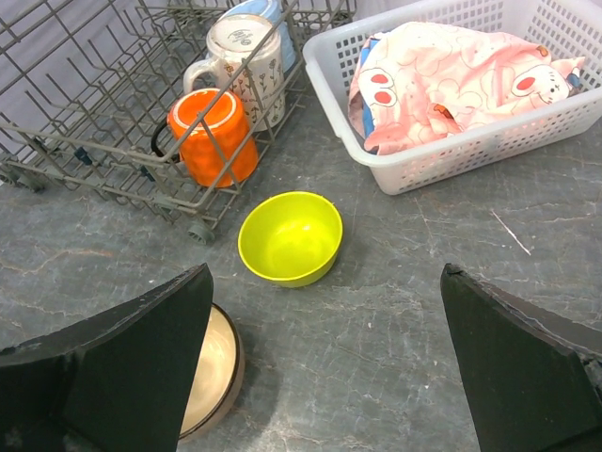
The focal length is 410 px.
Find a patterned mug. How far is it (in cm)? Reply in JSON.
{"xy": [239, 30], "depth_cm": 48.8}
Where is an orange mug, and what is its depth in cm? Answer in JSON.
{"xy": [225, 118], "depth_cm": 43.7}
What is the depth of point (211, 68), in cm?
48.3
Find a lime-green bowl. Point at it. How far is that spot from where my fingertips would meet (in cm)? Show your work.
Where the fingertips would meet: at (325, 273), depth ≈ 15.0 cm
Lime-green bowl: at (292, 230), depth ≈ 48.2 cm
Forward = object depth − fingertip depth = 48.2 − 15.0 = 33.2 cm
Right of the fingertips ≈ -4.3 cm
Down from the fingertips ≈ -1.3 cm
Total distance = √(forward² + right² + down²) = √(33.2² + (-4.3)² + (-1.3)²) = 33.5 cm
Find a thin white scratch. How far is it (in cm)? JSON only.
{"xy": [491, 209], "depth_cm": 47.0}
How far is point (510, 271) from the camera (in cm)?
42.4
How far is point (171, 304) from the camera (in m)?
0.111
